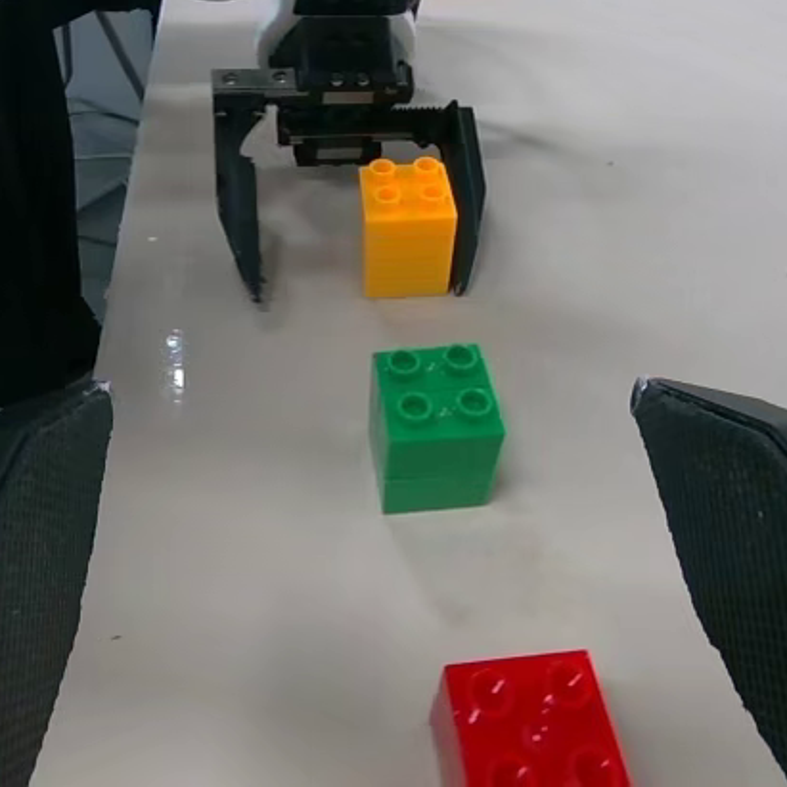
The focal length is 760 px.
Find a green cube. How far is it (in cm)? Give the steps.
Location: (437, 422)
Edge pixels: (430, 347), (445, 508)
Apparent size = √((445 − 430)² + (508 − 347)²) = 162 px
Physical size ≈ 4.5 cm
Depth = focal length × physical size ÷ apparent size = 760 × 4.5 ÷ 162 = 21.1 cm
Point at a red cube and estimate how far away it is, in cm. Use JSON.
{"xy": [531, 724], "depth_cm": 14.5}
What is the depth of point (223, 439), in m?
0.24
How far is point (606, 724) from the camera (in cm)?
14.3
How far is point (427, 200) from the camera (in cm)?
25.0
